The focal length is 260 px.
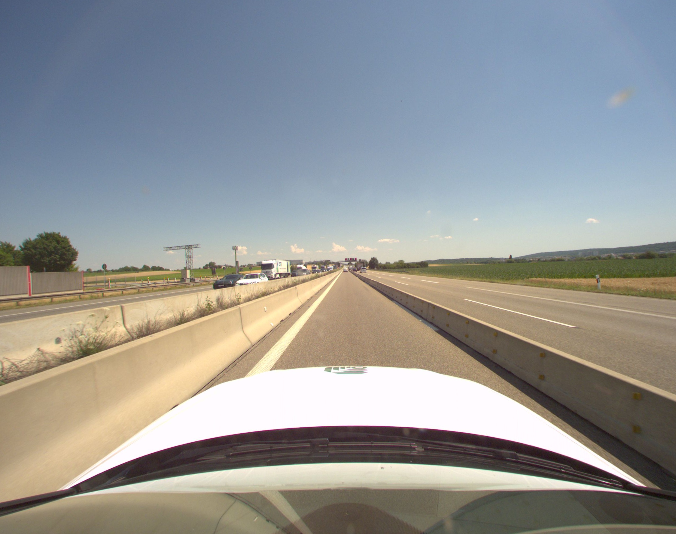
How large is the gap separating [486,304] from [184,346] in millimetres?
10808

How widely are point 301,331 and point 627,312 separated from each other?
10.6 metres

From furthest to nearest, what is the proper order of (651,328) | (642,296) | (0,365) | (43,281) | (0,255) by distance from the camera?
1. (0,255)
2. (43,281)
3. (642,296)
4. (651,328)
5. (0,365)

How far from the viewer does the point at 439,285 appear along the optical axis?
75.6 feet

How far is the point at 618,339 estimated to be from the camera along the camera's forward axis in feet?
17.6

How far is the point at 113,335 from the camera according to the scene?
202 inches

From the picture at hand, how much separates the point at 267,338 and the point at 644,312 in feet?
39.1

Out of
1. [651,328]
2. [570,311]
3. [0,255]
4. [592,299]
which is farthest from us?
[0,255]

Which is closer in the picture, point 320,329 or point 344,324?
point 320,329

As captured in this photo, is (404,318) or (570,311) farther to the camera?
(570,311)

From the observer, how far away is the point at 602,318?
24.8 ft

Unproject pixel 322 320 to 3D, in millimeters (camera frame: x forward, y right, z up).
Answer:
(7794, -451, -1571)

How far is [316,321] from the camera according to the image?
302 inches

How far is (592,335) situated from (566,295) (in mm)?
10094

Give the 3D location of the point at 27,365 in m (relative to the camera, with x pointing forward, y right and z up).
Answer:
(3.78, -4.43, -1.38)

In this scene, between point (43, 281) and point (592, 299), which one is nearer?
point (592, 299)

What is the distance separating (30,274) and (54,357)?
32.8m

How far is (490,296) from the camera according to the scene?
13.5 m

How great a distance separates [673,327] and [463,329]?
5.79 metres

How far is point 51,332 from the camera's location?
4.57m

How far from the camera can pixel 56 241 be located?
160ft

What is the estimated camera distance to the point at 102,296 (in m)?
23.8

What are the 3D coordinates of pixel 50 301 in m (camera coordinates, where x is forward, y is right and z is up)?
(19.67, -21.31, -2.55)
